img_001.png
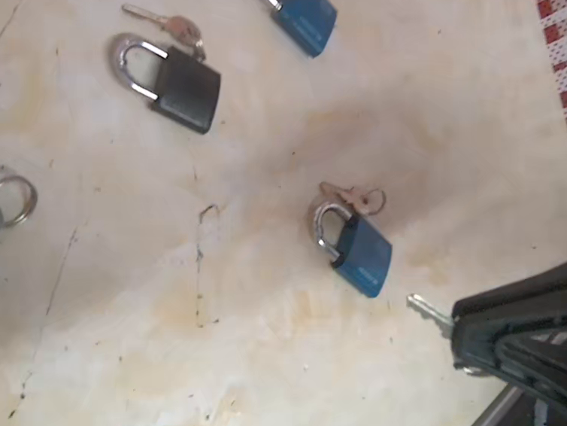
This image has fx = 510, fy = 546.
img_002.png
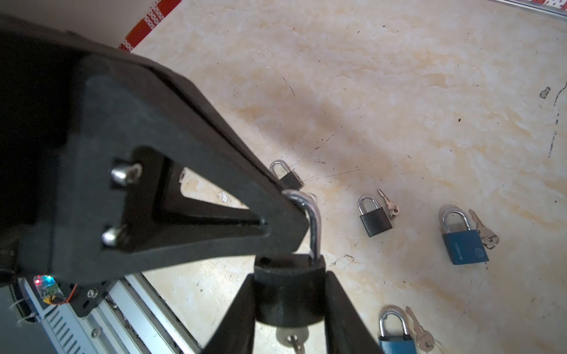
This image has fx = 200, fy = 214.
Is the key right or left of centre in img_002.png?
Right.
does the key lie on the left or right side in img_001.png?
Left.
